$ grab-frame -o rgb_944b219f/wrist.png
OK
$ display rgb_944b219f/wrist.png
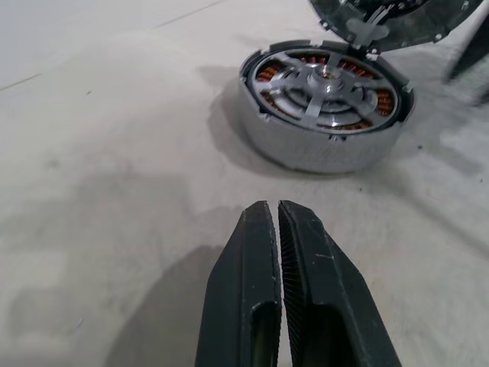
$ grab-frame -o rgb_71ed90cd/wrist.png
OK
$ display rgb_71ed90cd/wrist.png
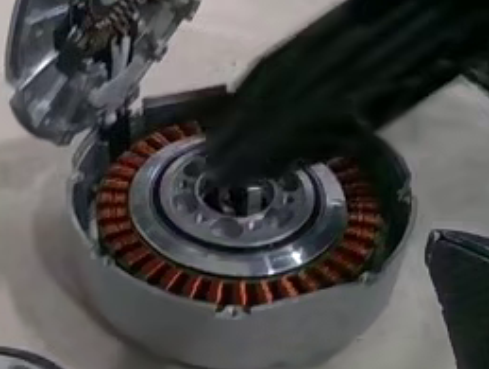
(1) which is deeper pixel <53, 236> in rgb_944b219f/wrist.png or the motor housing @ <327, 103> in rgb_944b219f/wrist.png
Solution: the motor housing @ <327, 103> in rgb_944b219f/wrist.png
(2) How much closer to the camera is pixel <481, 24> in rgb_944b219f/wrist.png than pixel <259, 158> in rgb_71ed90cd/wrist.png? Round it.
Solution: 6 cm
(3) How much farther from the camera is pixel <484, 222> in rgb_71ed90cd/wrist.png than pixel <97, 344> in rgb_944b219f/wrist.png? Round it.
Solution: 12 cm
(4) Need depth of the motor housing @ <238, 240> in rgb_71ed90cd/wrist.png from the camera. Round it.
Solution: 19 cm
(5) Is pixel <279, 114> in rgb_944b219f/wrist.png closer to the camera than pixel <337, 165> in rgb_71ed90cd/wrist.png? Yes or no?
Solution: yes
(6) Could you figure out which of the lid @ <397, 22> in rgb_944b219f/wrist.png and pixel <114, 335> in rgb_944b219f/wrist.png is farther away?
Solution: the lid @ <397, 22> in rgb_944b219f/wrist.png
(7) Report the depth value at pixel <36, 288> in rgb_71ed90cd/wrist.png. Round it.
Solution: 19 cm
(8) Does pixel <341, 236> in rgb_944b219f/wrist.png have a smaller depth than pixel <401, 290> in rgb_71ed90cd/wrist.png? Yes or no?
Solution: yes
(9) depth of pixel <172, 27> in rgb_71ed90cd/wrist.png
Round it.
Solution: 21 cm
